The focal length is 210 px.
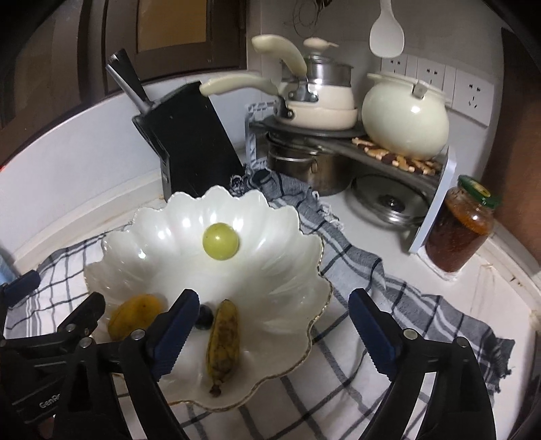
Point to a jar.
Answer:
(460,229)

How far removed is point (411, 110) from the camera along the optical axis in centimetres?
21.1

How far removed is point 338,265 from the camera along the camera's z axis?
0.273 m

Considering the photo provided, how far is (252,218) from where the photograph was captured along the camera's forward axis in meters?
0.292

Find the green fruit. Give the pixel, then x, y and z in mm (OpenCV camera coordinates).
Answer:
(220, 240), at (-67, 10, 259)

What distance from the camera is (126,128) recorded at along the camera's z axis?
30.2 centimetres

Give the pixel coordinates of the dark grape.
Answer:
(204,316)

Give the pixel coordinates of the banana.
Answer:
(223, 342)

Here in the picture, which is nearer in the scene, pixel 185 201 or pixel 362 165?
pixel 185 201

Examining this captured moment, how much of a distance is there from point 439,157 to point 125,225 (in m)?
0.615

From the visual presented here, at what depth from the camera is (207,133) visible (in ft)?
1.033

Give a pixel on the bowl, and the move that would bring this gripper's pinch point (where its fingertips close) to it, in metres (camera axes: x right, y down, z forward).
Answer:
[277, 229], offset (0.004, -0.040, 0.144)

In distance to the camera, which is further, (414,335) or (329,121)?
(329,121)

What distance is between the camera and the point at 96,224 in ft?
1.128

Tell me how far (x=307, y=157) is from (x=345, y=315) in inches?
10.66

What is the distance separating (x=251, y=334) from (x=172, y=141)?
0.300 metres

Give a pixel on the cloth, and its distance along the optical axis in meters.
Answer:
[355,264], 0.276 meters

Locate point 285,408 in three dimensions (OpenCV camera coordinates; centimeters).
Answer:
(1.1, 16.9, 14.7)

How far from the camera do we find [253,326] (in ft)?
0.687

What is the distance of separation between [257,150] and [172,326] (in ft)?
1.475

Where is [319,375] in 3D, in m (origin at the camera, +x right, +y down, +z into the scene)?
(0.047, 0.146, 0.174)

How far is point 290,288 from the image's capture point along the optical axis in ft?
0.755

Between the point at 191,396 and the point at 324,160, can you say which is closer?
the point at 191,396
